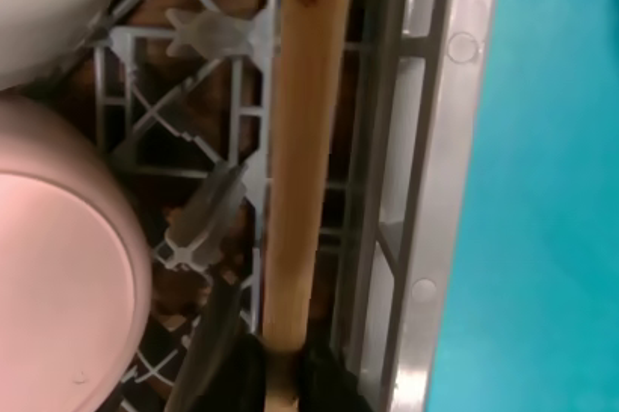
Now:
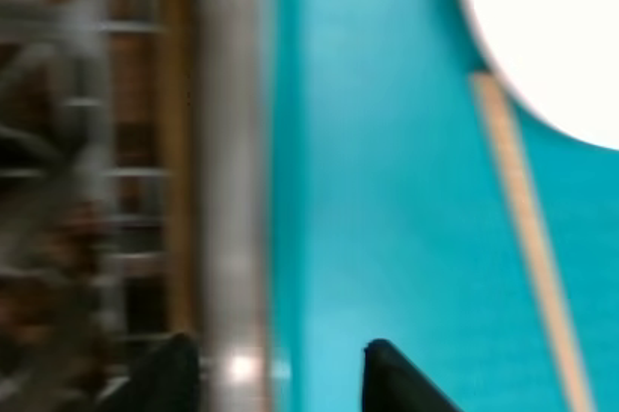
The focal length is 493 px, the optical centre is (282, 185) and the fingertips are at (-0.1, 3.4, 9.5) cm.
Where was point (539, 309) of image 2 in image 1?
out of view
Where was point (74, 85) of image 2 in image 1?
[251, 97]
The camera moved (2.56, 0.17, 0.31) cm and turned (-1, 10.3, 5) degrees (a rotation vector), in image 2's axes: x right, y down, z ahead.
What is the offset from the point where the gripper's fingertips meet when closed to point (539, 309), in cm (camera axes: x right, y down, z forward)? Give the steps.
Same point in image 1: out of view, so can't triangulate
Estimated depth: about 24.7 cm
Right of the camera: about 13.0 cm
Down from the camera: about 6.3 cm
From the fingertips = (right, down, depth) - fingertips = (13.0, 6.3, 24.7) - (-0.1, 3.4, 9.5) = (13.1, 2.9, 15.2) cm
Between the fingers? no
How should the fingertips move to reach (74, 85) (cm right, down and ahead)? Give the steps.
Same point in image 1: (251, 97)
Lens distortion: small
Without the rotation = (251, 97) rotated by (1, -10.3, -5) degrees = (152, 92)
Parallax in x = 152 - 74 = 78 px
Pixels from centre = 152 - 282 = -130 px
Depth = (focal length * move right - pixels from centre * move ahead) / parallax = (493 * 2.56 - (-130) * 0.31) / 78 = (1262.08 - (-40.3)) / 78 = 1302.38 / 78 = 16.7 cm
Right of the camera = (x - centre x) * depth / focal length = (74 - 282) * 16.7 / 493 = -7.0 cm
Down from the camera = (y - centre y) * depth / focal length = (85 - 185) * 16.7 / 493 = -3.4 cm
From the fingertips = (right, down, depth) - fingertips = (-7.0, -3.4, 16.7) - (-0.1, 3.4, 9.5) = (-6.9, -6.8, 7.2) cm
Between the fingers? no
